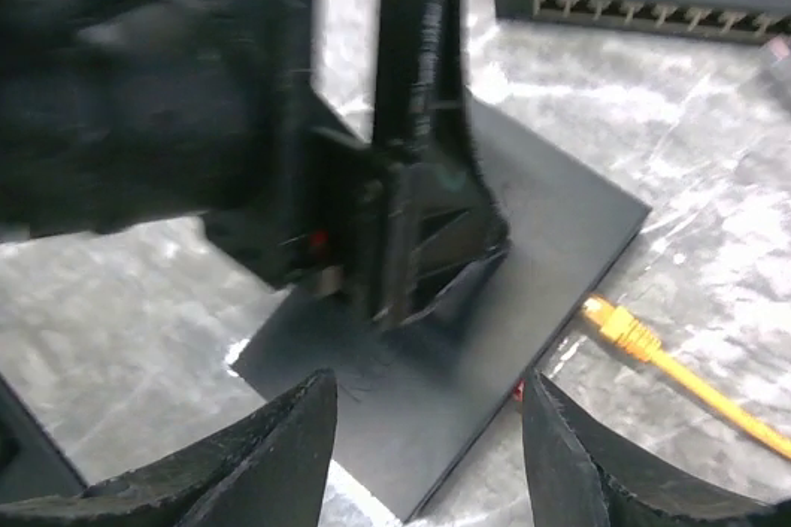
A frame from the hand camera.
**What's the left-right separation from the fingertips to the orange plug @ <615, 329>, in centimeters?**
7.1 centimeters to the right

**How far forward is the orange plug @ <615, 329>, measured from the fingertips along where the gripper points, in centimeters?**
6.3 centimeters

